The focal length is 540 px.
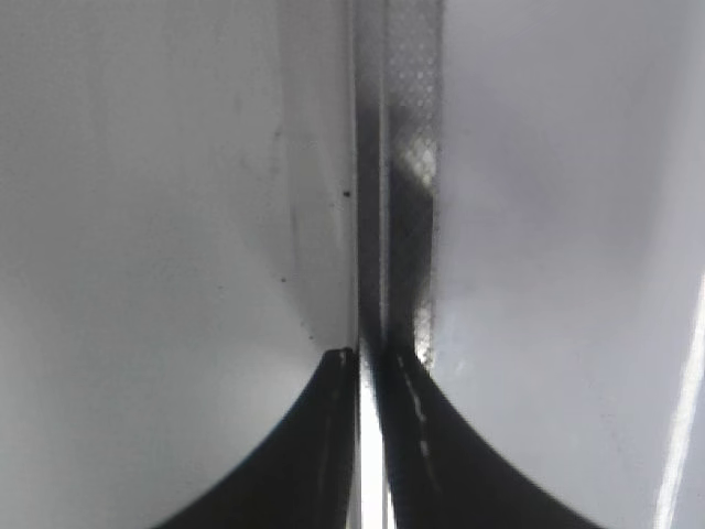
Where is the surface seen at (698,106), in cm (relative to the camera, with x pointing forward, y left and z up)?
(11.0, -7.0, 2.8)

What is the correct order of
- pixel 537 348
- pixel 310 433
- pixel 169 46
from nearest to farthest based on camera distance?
pixel 310 433
pixel 169 46
pixel 537 348

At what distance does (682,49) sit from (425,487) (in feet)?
0.313

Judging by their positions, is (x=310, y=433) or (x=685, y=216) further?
(x=685, y=216)

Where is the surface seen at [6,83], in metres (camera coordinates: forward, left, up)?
(0.105, 0.067, 0.031)

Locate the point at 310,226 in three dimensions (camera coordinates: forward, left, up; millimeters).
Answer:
(116, 9, 4)

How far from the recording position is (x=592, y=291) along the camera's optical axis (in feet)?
0.405

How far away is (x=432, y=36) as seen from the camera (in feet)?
0.337

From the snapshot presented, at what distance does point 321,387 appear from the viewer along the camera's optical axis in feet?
0.319

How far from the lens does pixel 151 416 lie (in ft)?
0.436

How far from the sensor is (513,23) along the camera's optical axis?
0.337ft

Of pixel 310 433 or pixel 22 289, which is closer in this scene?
pixel 310 433

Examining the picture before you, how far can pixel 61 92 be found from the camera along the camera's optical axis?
0.347 feet

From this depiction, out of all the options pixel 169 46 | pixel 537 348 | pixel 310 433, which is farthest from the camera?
pixel 537 348

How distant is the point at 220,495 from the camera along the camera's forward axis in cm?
6.8

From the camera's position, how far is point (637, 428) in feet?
0.450

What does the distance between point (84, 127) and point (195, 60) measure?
0.026 metres

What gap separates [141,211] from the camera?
0.114m

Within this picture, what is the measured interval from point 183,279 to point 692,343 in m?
0.119

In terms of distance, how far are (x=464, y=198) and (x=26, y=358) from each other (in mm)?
105

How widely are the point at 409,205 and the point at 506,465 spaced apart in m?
0.056

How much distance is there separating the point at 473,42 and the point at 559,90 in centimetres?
2.0
